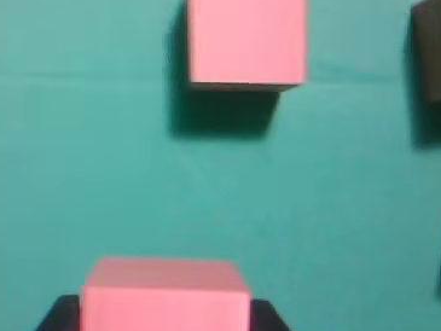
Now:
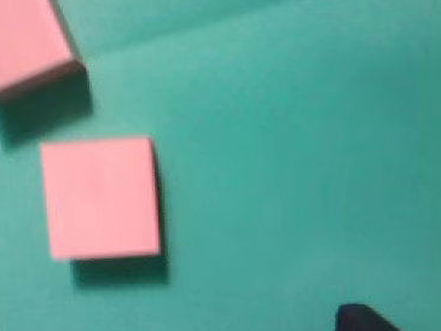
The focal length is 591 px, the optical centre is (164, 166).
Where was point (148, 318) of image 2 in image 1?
out of view
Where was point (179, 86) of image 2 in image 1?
out of view
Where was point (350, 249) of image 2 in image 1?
out of view
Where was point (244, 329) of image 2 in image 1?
out of view
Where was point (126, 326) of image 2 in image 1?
out of view
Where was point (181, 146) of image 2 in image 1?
out of view
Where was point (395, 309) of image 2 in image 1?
out of view
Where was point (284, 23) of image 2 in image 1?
out of view
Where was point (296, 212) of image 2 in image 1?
out of view
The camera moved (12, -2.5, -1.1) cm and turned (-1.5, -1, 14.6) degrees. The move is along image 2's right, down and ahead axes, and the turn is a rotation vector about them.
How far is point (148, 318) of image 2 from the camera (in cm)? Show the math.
Same point in image 1: out of view, so can't triangulate
Depth by eye ≈ 19.0 cm
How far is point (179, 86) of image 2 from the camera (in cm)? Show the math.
Same point in image 1: out of view, so can't triangulate
Depth by eye ≈ 18.6 cm
